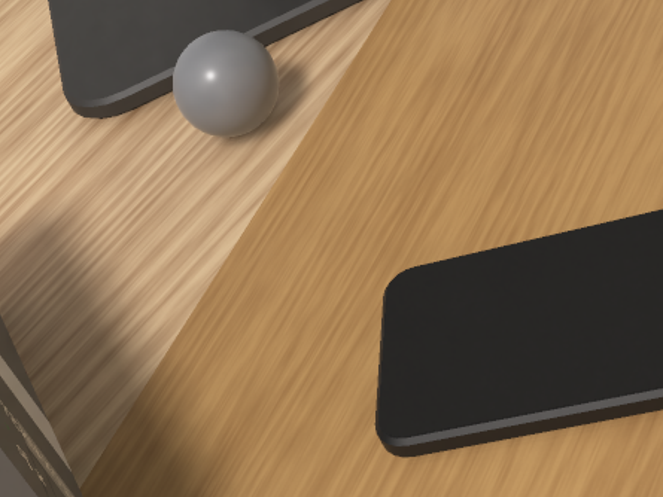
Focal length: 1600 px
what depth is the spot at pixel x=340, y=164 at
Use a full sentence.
Seen from the camera, the spot at pixel x=340, y=164 lies at a depth of 565 millimetres.
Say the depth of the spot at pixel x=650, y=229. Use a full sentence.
The z-distance from the camera to the spot at pixel x=650, y=229 is 471 millimetres.
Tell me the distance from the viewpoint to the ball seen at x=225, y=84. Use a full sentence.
The ball seen at x=225, y=84 is at a depth of 576 millimetres.
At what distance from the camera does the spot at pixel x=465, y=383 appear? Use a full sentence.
The depth at the spot at pixel x=465, y=383 is 453 millimetres.
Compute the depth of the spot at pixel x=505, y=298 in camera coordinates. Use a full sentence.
In this image, the depth of the spot at pixel x=505, y=298 is roughly 472 millimetres.
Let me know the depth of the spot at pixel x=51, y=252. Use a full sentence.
Looking through the camera, the spot at pixel x=51, y=252 is about 595 millimetres away.
